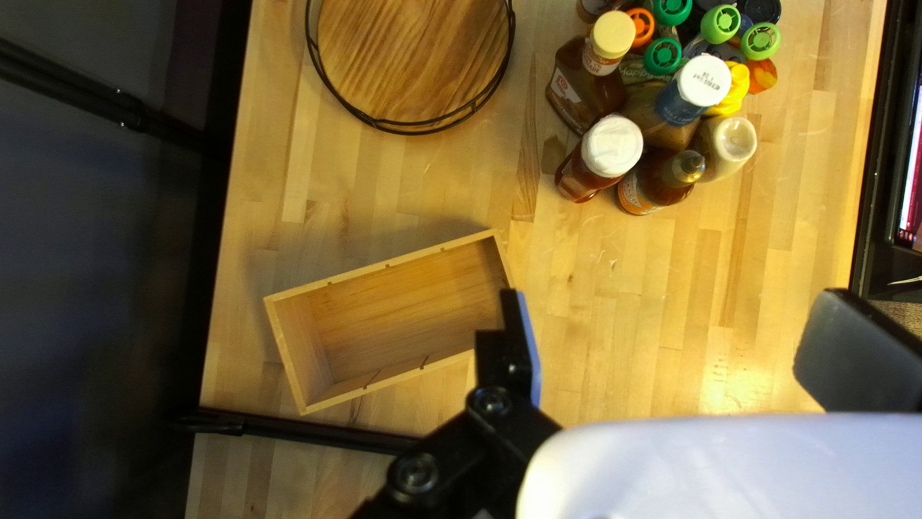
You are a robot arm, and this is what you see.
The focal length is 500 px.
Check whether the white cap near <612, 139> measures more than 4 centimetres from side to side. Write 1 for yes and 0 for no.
1
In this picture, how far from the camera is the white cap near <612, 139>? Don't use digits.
forty-six centimetres
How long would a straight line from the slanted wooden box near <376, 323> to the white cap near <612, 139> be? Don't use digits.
thirty-four centimetres
